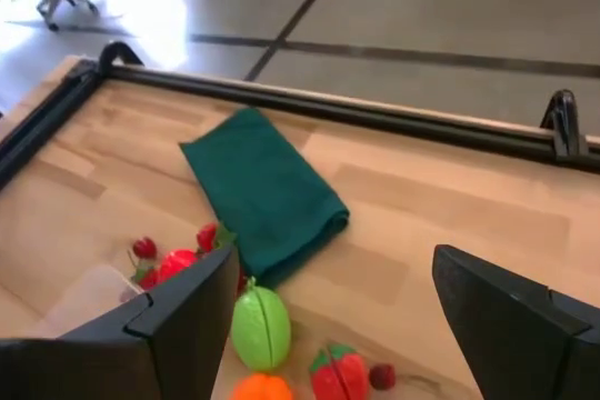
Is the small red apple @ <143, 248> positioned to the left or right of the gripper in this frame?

left

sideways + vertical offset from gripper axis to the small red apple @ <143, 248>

left: 0.20 meters; down: 0.13 meters

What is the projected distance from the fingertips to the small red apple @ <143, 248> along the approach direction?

0.26 meters

